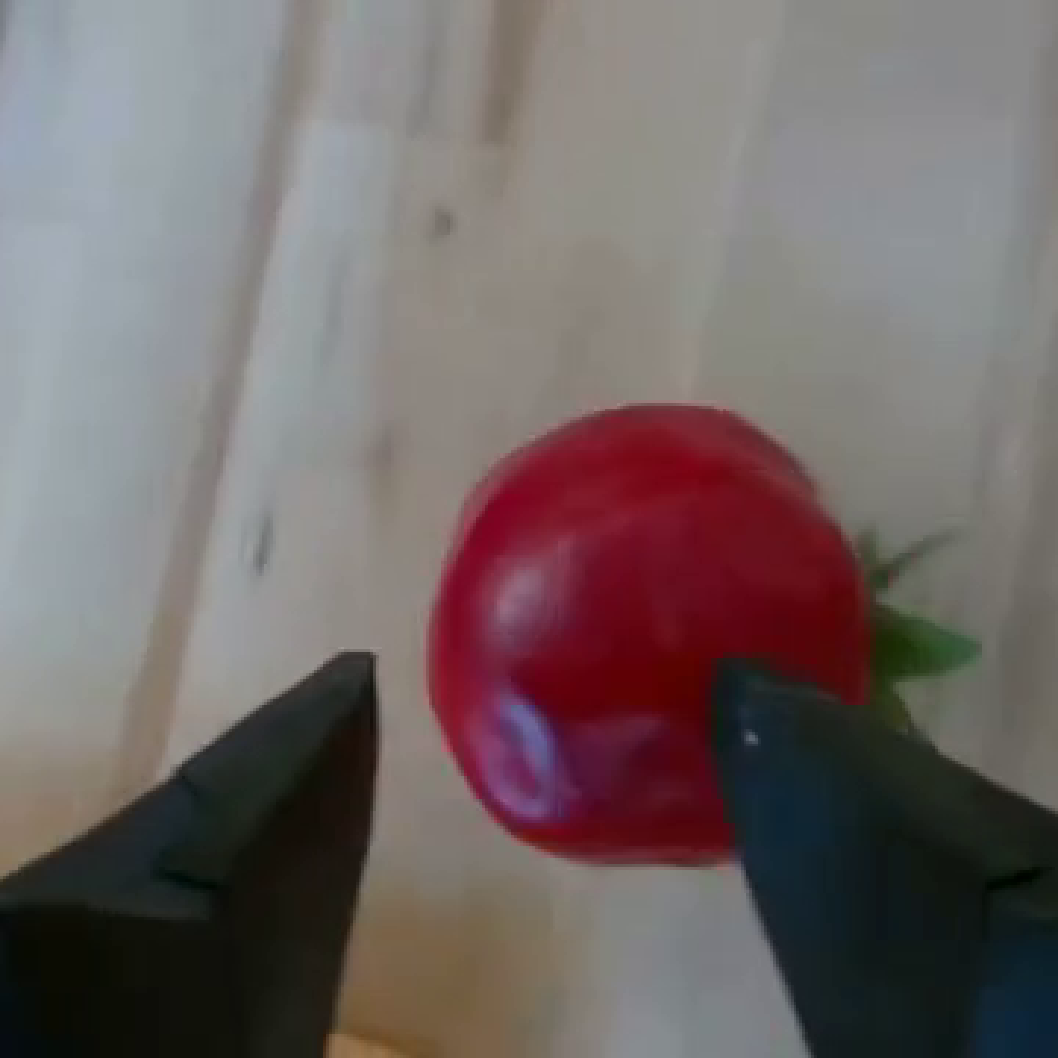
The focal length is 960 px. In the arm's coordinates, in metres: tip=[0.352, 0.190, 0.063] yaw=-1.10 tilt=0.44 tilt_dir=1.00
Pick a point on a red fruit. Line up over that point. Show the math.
Red fruit: pixel (650, 559)
Where the gripper would land: (564, 697)
Gap right in the image: about 0.010 m
Gap up in the image: about 0.016 m
Image right, in the arm's axes = (cos(yaw), sin(yaw)) = (cos(-1.10), sin(-1.10)) = (0.454, -0.891)
Image up, in the arm's axes = (-sin(yaw), cos(yaw)) = (0.891, 0.454)
Move = gap right * image right + gap up * image up = 0.010 * (0.454, -0.891) + 0.016 * (0.891, 0.454) = (0.019, -0.002) m
Goal = tip + move = (0.352, 0.190) + (0.019, -0.002) = (0.371, 0.188) m
Length of the move = sqrt(0.019^2 + (-0.002)^2) = 0.019 m
Lined up before the move (within 0.02 m)? 0.019 < 0.02, so yes
